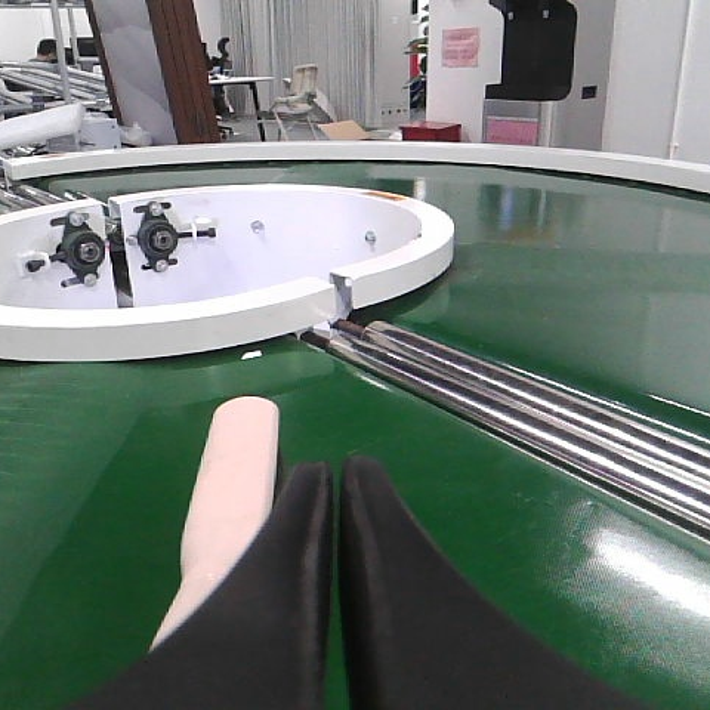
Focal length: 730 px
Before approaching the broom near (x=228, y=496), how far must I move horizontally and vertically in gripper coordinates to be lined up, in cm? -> Move the gripper 4 cm left and 12 cm down.
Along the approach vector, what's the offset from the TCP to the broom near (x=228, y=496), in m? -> Something like 0.18 m.
